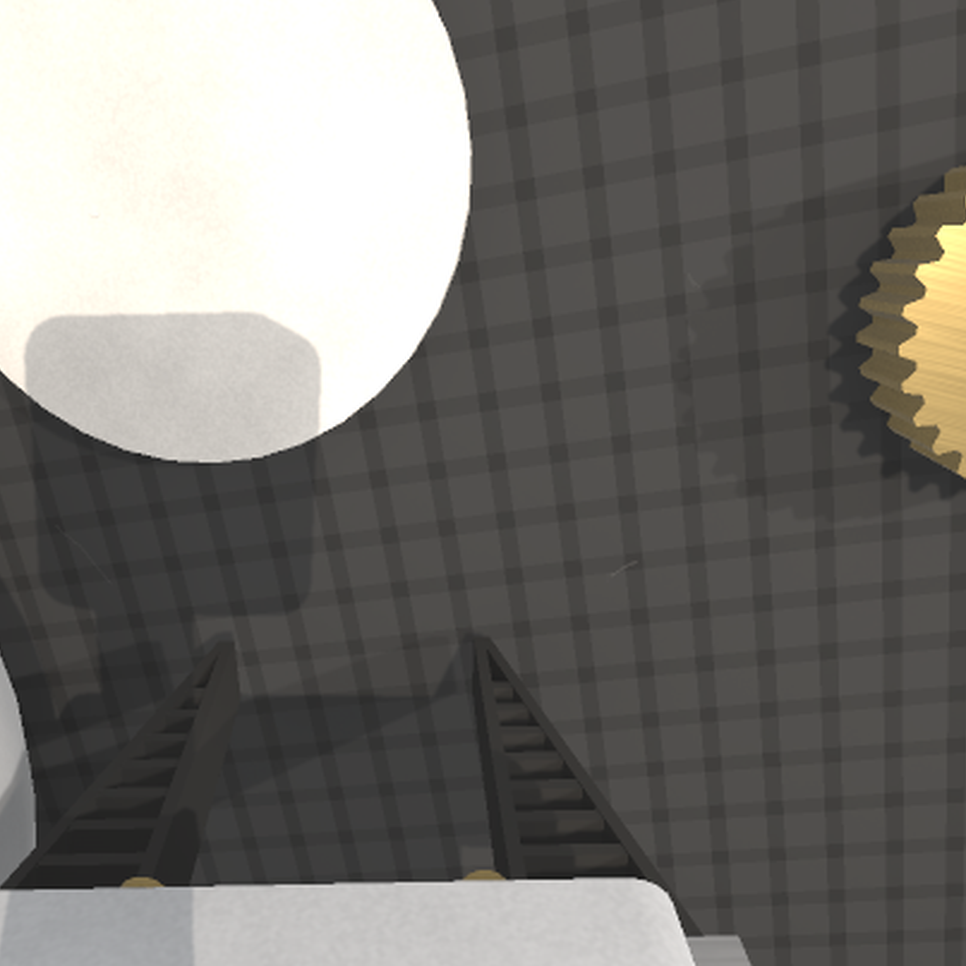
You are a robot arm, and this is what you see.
Checking: how far is the point at (245, 25) from my camera right now?
=> 13.5 centimeters.
Determine how far the end effector tips are from the coaster at (185, 157).
=> 9.1 centimeters.
What distance is the point at (322, 80) from the robot's fingertips?
=> 9.7 centimeters.
Do you know how far the fingertips are from the point at (475, 583)?
=> 2.7 centimeters.
Before grasping the point at (245, 25), what lateral and vertical alignment move is needed?
=> 1.4 centimeters to the left; 10.4 centimeters up.
